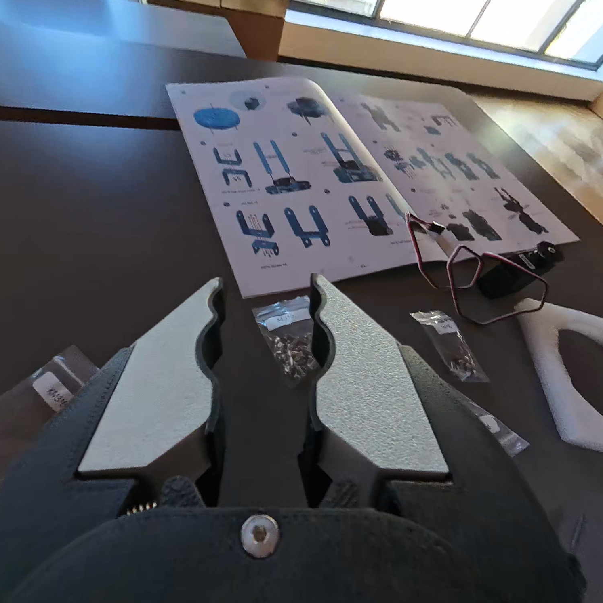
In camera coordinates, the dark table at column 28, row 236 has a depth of 20.0 cm.
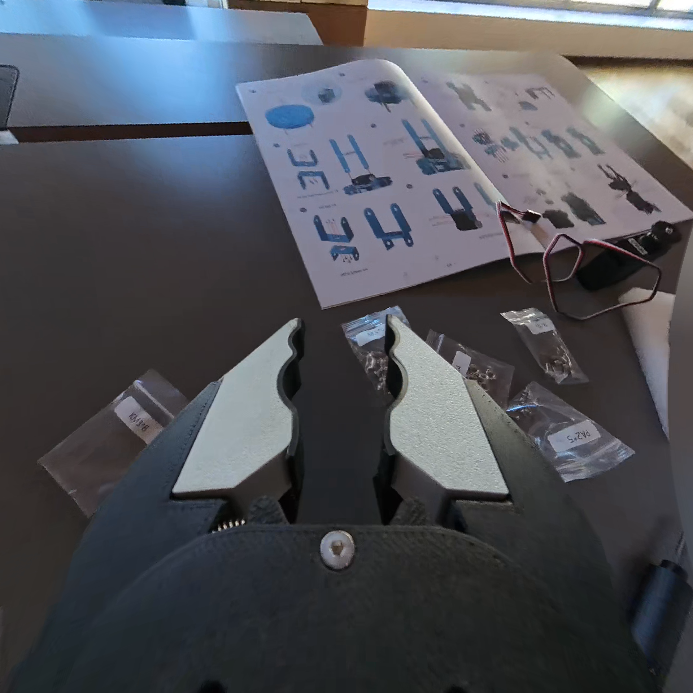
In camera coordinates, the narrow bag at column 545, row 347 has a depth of 20.1 cm.
